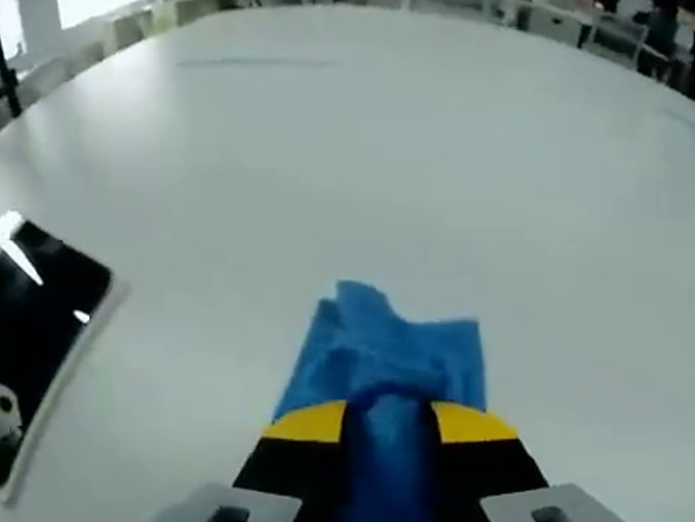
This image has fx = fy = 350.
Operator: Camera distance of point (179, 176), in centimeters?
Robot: ~24.3cm
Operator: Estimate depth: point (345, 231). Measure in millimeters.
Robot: ~200mm
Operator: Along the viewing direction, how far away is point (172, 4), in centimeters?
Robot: ~272.4cm
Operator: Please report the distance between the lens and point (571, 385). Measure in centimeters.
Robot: ~13.4cm
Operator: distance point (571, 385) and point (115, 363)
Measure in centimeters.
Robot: ~22.4cm
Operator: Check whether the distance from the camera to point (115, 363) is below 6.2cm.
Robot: no
